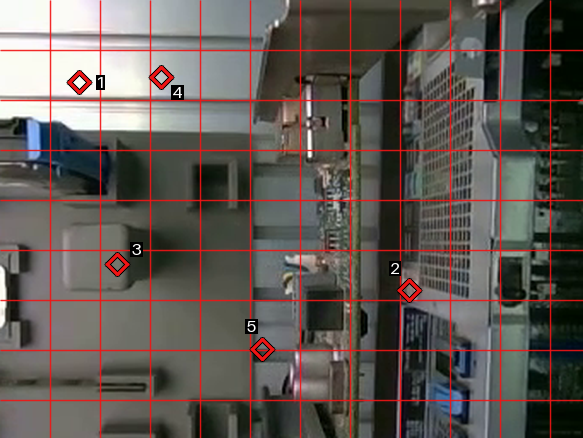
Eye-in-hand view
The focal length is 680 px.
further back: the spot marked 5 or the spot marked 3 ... the spot marked 5
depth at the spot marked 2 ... 40.2 centimeters
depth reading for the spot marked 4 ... 43.2 centimeters
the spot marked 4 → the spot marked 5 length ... 18.5 centimeters
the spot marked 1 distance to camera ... 42.9 centimeters
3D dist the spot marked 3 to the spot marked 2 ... 18.8 centimeters
